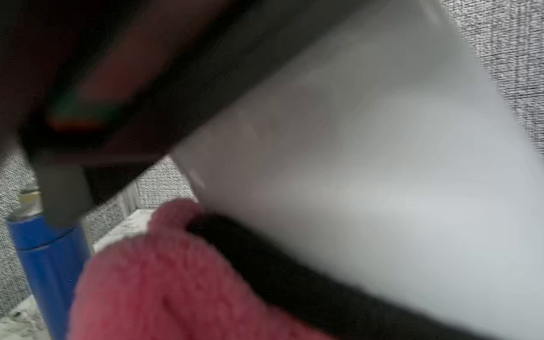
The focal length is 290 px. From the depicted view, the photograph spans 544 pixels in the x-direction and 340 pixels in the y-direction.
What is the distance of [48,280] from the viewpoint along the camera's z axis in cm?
24.4

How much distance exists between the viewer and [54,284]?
0.810 feet

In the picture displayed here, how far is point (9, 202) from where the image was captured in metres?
0.481

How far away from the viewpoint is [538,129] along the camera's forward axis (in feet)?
1.660

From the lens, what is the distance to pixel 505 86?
49.8 cm

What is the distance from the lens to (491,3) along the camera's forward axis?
46.6 cm

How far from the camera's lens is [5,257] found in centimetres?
47.0

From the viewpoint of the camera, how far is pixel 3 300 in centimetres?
46.6
